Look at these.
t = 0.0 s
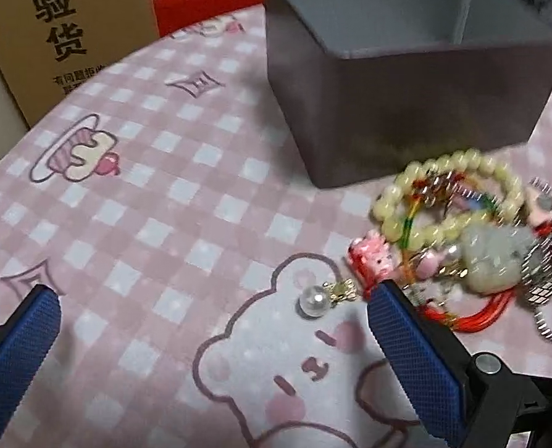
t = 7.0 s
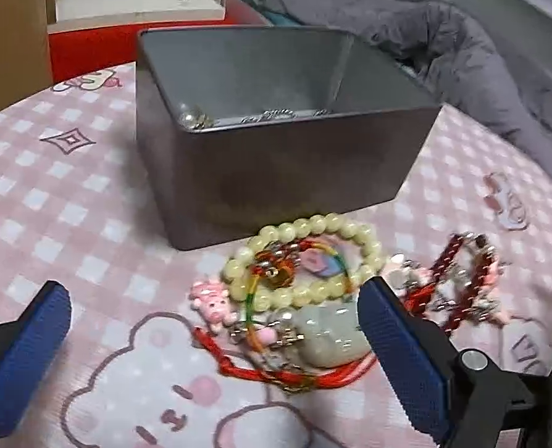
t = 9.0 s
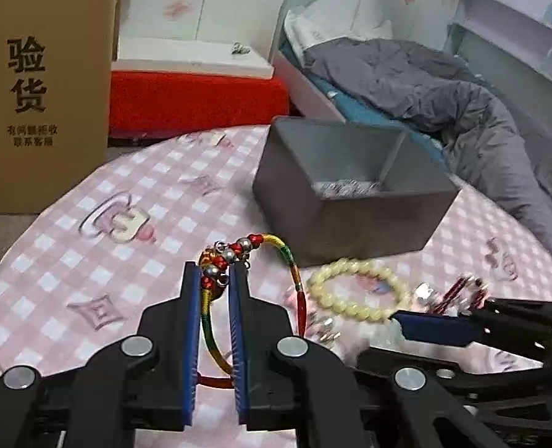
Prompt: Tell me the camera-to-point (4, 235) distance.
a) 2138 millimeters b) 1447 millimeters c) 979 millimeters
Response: c) 979 millimeters

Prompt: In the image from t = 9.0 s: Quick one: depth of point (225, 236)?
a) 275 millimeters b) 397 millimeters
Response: a) 275 millimeters

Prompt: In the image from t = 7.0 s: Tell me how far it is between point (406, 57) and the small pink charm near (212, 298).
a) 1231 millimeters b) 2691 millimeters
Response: a) 1231 millimeters

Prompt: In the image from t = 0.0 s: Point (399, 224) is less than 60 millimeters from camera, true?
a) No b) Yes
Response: a) No

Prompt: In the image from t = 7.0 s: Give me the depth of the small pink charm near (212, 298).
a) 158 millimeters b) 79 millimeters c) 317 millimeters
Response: a) 158 millimeters

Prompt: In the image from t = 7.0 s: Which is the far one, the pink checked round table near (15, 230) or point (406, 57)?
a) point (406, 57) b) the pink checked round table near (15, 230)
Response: a) point (406, 57)

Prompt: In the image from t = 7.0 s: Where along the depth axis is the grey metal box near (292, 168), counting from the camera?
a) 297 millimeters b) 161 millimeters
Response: b) 161 millimeters

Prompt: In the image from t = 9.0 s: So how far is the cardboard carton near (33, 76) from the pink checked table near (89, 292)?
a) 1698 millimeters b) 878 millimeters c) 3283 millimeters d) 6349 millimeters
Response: b) 878 millimeters

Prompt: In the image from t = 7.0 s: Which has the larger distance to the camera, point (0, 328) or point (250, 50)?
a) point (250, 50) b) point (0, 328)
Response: a) point (250, 50)

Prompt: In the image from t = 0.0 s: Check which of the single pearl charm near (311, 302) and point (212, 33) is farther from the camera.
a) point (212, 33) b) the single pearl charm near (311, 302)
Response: a) point (212, 33)

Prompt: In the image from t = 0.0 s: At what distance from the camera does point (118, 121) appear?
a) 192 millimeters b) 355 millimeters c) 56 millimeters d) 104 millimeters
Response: a) 192 millimeters

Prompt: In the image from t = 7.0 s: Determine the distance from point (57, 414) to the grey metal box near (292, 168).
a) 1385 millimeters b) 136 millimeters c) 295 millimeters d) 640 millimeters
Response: b) 136 millimeters

